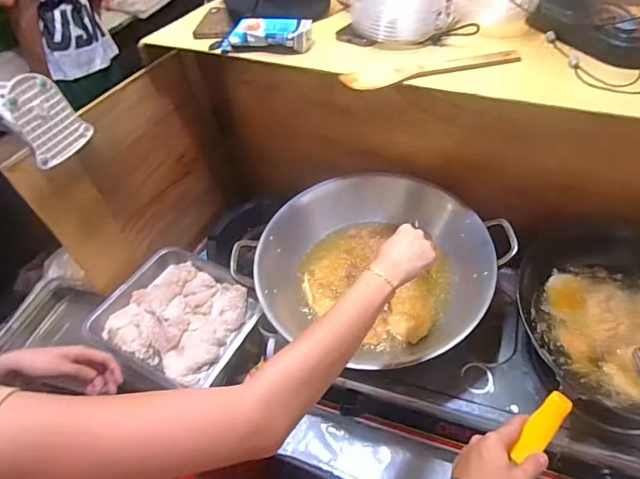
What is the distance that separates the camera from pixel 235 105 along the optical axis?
98.3 cm

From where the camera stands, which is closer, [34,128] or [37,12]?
[34,128]

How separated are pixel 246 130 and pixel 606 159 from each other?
2.591 feet

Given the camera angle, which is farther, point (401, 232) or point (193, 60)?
point (193, 60)

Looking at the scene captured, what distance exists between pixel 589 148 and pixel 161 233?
93.8 cm

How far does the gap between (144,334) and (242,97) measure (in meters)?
0.55

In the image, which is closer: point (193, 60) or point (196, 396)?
point (196, 396)

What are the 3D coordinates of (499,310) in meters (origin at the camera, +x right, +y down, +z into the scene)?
(0.352, 0.138, 0.807)

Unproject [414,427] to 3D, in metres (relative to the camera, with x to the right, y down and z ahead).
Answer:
(0.167, 0.328, 0.741)

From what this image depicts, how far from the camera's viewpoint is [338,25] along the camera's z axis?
0.76 meters

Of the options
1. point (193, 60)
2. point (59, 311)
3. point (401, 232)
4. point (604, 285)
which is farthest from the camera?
point (59, 311)

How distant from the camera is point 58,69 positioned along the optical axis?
5.003ft

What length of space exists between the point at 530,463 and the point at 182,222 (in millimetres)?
881

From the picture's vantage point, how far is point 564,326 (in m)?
0.71

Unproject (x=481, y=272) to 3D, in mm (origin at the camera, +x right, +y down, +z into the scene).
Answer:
(294, 60, 747)

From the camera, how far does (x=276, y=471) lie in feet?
3.95

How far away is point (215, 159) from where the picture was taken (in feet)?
3.46

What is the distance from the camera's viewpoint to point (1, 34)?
1562 millimetres

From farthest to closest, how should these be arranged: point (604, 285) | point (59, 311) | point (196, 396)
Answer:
point (59, 311)
point (604, 285)
point (196, 396)

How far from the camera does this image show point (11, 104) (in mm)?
628

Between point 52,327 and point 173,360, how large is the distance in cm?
55.0

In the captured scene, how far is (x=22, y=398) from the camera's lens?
33.1 cm

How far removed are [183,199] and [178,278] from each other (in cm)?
21.0
